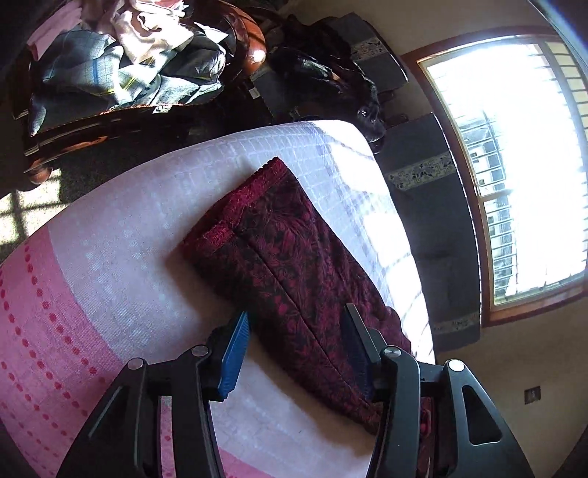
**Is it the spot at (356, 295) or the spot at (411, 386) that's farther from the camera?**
the spot at (356, 295)

